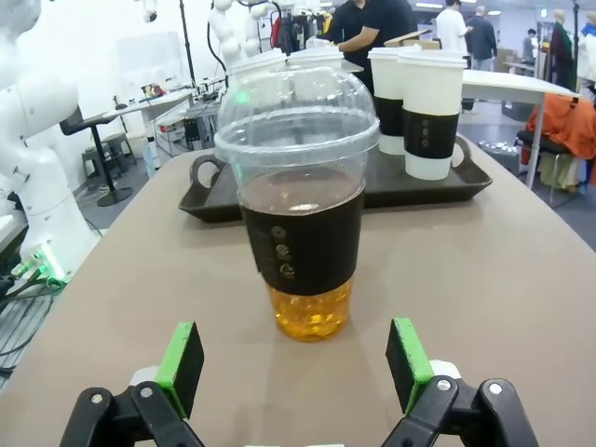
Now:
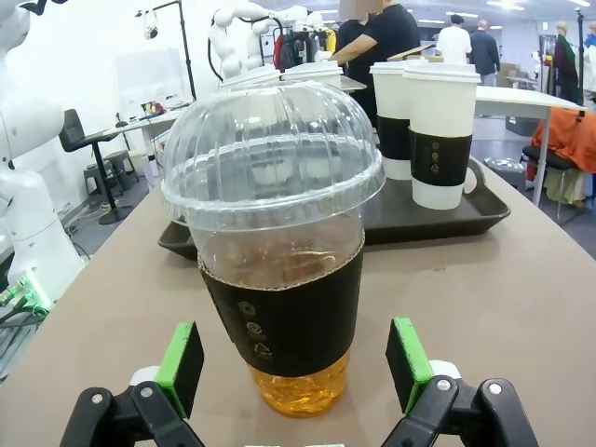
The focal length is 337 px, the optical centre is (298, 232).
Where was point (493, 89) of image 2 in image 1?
[488, 74]
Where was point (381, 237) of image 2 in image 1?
[377, 201]
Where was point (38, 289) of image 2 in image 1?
[53, 261]
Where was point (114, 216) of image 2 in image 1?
[112, 198]
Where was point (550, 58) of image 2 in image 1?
[547, 45]
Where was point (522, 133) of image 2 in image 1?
[518, 118]
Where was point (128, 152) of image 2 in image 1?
[125, 134]
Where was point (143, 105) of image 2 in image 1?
[143, 87]
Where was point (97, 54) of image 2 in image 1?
[95, 38]
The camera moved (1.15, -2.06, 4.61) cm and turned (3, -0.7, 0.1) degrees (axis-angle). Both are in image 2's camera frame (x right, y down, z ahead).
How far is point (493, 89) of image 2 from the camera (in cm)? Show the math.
Same point in image 1: (488, 74)
Lens distortion: too large to triangulate
Estimated depth ≈ 163.2 cm
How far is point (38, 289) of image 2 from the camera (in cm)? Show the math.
Same point in image 1: (53, 261)
Lens distortion: too large to triangulate
Estimated depth ≈ 48.0 cm
